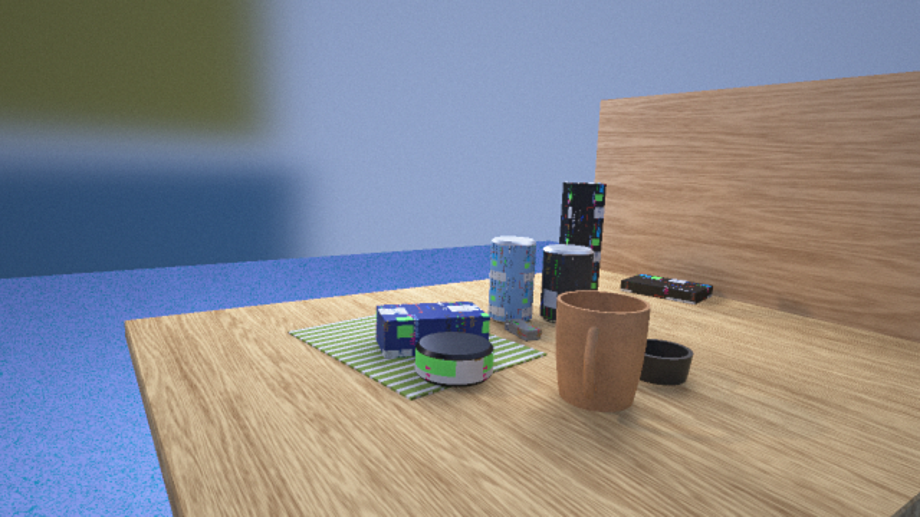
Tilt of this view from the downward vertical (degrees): 80°
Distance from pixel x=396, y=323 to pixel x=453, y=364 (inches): 4.3 inches
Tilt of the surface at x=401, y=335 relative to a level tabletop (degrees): 90°
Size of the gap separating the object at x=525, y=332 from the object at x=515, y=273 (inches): 0.5 inches
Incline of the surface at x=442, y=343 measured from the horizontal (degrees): 0°
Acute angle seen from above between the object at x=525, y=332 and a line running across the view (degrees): 63°
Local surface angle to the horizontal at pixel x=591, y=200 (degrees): 90°
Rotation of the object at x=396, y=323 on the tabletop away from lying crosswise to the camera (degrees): 16°
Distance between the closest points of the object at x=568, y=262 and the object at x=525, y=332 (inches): 2.2 inches
